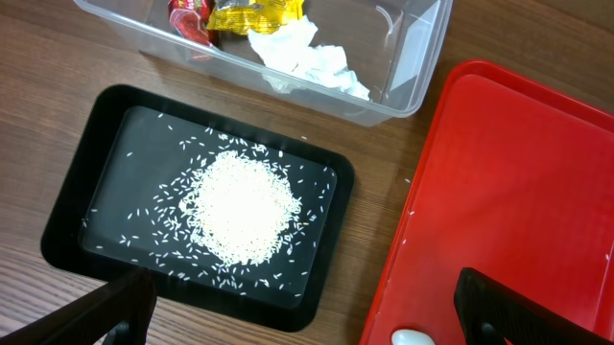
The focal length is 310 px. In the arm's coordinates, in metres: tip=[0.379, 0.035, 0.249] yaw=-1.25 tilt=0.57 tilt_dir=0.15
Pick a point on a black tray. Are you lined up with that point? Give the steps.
Black tray: pixel (66, 220)
Going straight down, the gripper lands at: (281, 226)
Offset right in the image ≈ -0.209 m
Offset up in the image ≈ 0.007 m
Image right, in the arm's axes = (cos(yaw), sin(yaw)) = (cos(-1.25), sin(-1.25)) = (0.315, -0.949)
Image up, in the arm's axes = (-sin(yaw), cos(yaw)) = (0.949, 0.315)
Move = offset right × image right + offset up × image up = -0.209 × (0.315, -0.949) + 0.007 × (0.949, 0.315) = (-0.059, 0.201) m
Target = tip + move = (0.379, 0.035) + (-0.059, 0.201) = (0.320, 0.236) m
Distance to move = √((-0.059)² + 0.201²) = 0.209 m
Lined up (within 0.02 m)? 0.209 ≥ 0.02, so no
